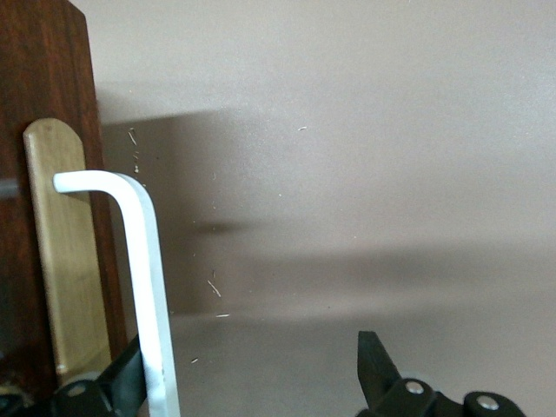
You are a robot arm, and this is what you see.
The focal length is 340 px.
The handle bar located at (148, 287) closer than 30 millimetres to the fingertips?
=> no
